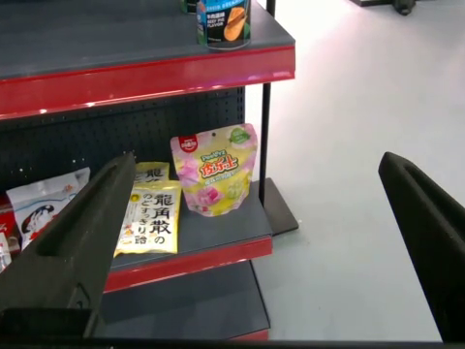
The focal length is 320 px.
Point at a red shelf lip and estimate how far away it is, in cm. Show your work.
Position in the image: (1, 100)
Opposite edges: (106, 68), (110, 103)
Size in pixels = √((110 − 106)² + (103 − 68)²) = 35 px
Actual size ≈ 3.7 cm
Distance = focal length × actual size / size in pixels = 320 × 3.7 / 35 = 33.8 cm
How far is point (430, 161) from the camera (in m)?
1.733
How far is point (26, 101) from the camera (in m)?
0.342
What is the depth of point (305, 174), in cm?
160.0
